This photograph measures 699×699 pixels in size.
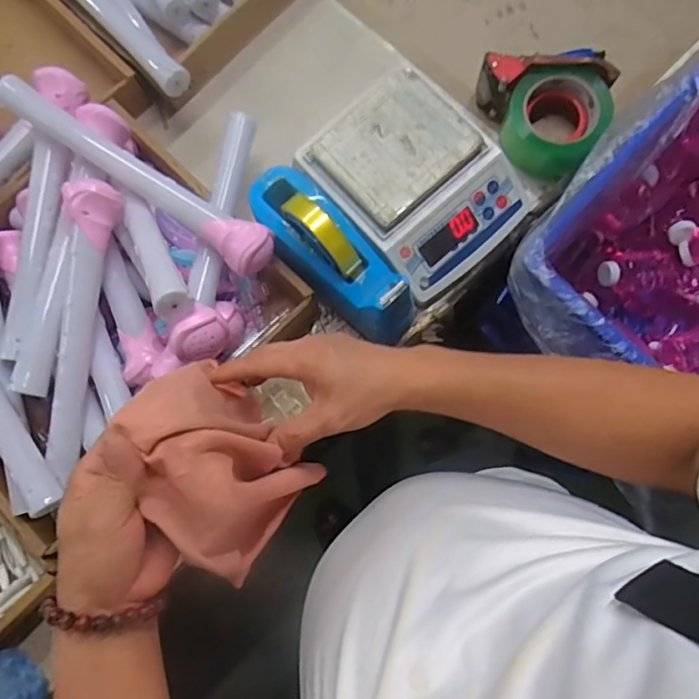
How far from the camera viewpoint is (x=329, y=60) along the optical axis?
691 millimetres

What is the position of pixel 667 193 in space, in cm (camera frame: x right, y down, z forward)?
(41.5, -20.4, 70.2)

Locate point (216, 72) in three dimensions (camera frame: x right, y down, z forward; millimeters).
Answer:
(-169, -351, 683)

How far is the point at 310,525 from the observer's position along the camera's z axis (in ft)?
4.205

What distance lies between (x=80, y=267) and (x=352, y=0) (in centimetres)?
50.0

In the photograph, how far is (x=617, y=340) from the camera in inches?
19.97

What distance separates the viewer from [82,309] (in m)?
0.536

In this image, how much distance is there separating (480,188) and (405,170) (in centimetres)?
8.7

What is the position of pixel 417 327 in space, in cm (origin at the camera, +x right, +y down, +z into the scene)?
(7.8, -2.5, 61.5)

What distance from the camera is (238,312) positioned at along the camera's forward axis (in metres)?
0.574

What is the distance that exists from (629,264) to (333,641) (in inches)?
23.88

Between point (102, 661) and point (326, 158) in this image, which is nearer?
point (102, 661)

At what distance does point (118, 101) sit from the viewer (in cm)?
63.3

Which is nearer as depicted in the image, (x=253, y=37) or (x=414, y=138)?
(x=414, y=138)

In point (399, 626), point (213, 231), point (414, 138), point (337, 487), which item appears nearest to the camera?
point (399, 626)

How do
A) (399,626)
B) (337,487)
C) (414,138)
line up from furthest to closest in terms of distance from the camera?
(337,487)
(414,138)
(399,626)

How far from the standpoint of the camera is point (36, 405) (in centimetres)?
58.0

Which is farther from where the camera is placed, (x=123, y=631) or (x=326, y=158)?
(x=326, y=158)

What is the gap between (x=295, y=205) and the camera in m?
0.531

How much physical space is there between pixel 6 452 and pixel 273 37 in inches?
23.14

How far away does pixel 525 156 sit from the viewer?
24.95 inches

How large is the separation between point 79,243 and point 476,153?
41.9 cm

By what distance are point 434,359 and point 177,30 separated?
57.2 centimetres
